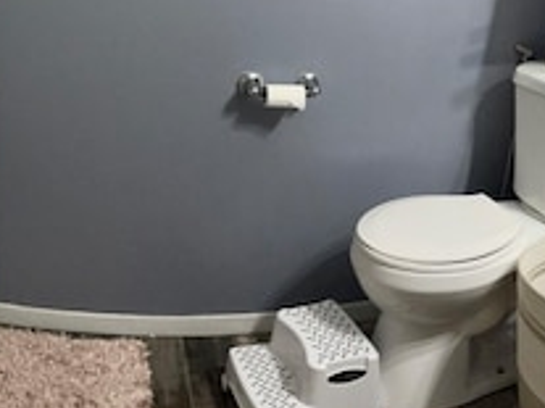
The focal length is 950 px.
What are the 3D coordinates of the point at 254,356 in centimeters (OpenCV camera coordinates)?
(-5, 40, 261)

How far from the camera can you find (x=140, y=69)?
2.57 m

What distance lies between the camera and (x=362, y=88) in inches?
106

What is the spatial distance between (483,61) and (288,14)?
63 centimetres

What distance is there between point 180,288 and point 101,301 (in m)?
0.23

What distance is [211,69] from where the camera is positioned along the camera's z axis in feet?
8.52

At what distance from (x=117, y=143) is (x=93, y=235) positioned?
0.29 meters

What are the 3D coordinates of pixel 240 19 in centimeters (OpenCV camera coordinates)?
(-9, -50, 255)

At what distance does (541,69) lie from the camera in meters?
2.65

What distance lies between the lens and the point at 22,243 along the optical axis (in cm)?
276

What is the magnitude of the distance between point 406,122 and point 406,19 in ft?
1.01

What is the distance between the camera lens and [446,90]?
2.78 metres

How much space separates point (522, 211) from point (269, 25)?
34.8 inches

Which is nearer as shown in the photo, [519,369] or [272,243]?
[519,369]

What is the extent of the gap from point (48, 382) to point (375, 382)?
0.86 metres

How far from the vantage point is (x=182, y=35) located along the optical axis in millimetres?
2550

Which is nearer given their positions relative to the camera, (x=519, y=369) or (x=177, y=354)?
(x=519, y=369)

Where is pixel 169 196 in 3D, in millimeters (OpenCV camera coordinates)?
(-294, -27, 2728)

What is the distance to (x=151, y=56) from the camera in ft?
8.41

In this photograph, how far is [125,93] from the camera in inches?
102
